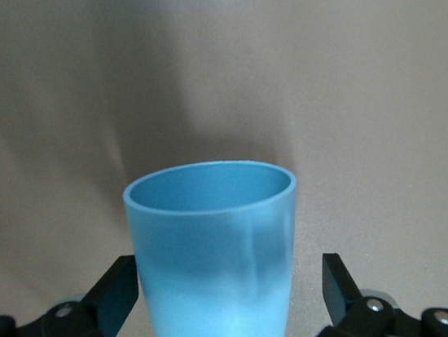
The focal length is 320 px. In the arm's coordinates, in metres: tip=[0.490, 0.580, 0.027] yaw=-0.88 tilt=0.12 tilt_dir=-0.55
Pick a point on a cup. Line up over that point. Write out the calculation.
Cup: pixel (212, 223)
Spot straight below the gripper: (230, 260)
Error right in the image: about -0.009 m
Error up in the image: about 0.035 m
Image right, in the arm's axes = (cos(yaw), sin(yaw)) = (cos(-0.88), sin(-0.88)) = (0.637, -0.771)
Image up, in the arm's axes = (-sin(yaw), cos(yaw)) = (0.771, 0.637)
Move = error right * image right + error up * image up = -0.009 * (0.637, -0.771) + 0.035 * (0.771, 0.637) = (0.021, 0.029) m
New position = tip + move = (0.490, 0.580) + (0.021, 0.029) = (0.511, 0.609) m
Length of the move = sqrt(0.021^2 + 0.029^2) = 0.036 m
Already lined up (within 0.02 m)? 0.036 >= 0.02, so no
